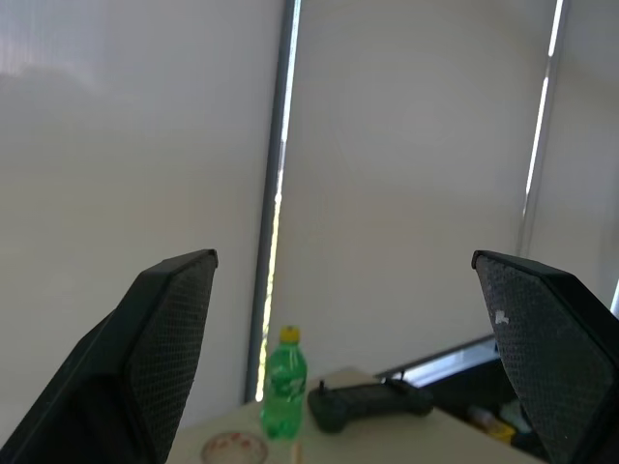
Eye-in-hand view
<question>Judge whether the spot at <283, 205> lies more than 120 centimetres away from the camera.</question>
<answer>No.</answer>
<question>please estimate depth for the spot at <218, 439></question>
<answer>About 57 centimetres.</answer>
<question>The spot at <283, 205> to the spot at <197, 253>, how far?</question>
<answer>About 68 centimetres.</answer>
<question>Not the pixel distance, the real one: how far is the spot at <264, 62> from the spot at <218, 439>?</question>
<answer>About 64 centimetres.</answer>
<question>Looking at this photo, is the spot at <197, 253> or the spot at <290, 61> farther from where the picture was taken?</question>
<answer>The spot at <290, 61>.</answer>
<question>Quick one: the spot at <604, 435> or the spot at <197, 239>, which is farther out from the camera?</question>
<answer>The spot at <197, 239>.</answer>
